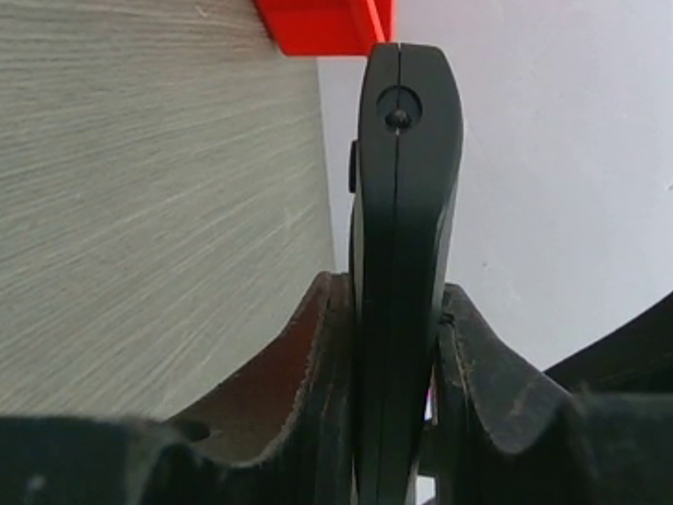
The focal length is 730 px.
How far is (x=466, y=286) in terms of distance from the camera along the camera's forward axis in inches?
27.73

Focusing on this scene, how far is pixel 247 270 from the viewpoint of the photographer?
443 mm

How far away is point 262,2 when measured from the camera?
1.497 ft

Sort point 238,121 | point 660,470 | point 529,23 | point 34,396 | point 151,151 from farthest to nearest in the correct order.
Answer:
point 529,23
point 238,121
point 151,151
point 34,396
point 660,470

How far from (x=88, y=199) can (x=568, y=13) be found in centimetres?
48.7

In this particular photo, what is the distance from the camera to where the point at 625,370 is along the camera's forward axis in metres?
0.165

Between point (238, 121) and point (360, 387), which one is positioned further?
point (238, 121)

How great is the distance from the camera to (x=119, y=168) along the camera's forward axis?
30.4 cm

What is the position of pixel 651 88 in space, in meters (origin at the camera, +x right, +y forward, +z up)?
(0.281, 0.616, 0.146)

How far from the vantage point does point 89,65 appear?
284mm

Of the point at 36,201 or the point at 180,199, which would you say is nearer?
the point at 36,201

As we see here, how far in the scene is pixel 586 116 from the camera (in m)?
0.636

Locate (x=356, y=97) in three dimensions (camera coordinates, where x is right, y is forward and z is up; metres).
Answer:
(0.019, 0.646, 0.138)

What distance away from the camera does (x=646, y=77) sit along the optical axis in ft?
2.018

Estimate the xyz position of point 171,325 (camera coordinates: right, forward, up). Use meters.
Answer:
(-0.075, 0.345, -0.033)

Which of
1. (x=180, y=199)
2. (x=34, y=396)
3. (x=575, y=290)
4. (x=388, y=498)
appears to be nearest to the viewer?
(x=388, y=498)

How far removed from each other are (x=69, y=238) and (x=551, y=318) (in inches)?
20.75

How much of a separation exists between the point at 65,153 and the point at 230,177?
0.158 metres

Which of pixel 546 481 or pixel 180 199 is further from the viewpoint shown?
pixel 180 199

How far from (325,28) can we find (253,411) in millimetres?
412

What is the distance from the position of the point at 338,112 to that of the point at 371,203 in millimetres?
564

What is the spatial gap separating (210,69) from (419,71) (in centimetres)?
31.7

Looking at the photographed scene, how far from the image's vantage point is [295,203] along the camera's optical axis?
1.779 ft
